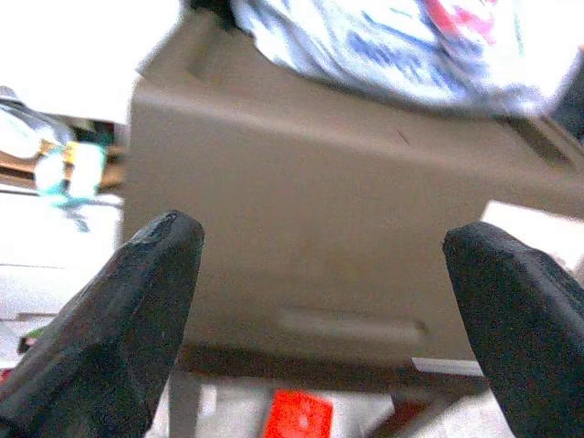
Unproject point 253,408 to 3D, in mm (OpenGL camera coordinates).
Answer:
(-79, -402, -778)

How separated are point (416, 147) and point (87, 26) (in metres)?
0.309

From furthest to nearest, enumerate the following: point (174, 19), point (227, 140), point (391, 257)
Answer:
point (174, 19) > point (391, 257) > point (227, 140)

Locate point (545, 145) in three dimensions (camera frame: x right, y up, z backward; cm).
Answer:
(23.1, 6.5, -33.6)

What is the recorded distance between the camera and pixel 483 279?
0.083 m

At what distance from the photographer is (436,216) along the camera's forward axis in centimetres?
26.5

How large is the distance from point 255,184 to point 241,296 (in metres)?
0.090

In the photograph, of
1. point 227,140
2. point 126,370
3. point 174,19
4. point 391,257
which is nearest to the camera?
point 126,370

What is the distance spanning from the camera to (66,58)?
35.3 centimetres

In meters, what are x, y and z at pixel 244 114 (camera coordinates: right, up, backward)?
(-0.029, 0.062, -0.227)

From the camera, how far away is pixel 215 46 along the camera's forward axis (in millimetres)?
314

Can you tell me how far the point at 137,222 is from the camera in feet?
0.799

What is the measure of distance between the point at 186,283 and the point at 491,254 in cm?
6.9

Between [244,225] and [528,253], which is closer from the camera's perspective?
[528,253]

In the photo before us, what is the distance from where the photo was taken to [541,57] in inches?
12.58

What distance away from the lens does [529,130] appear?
0.355 m

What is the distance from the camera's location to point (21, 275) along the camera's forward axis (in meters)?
0.549

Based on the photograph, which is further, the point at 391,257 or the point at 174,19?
the point at 174,19

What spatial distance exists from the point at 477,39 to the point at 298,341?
0.283m

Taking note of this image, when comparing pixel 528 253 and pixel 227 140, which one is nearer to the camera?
pixel 528 253

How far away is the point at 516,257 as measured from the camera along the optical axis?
75 millimetres

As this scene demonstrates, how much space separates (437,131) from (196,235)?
0.872 ft

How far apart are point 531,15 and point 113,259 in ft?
1.191
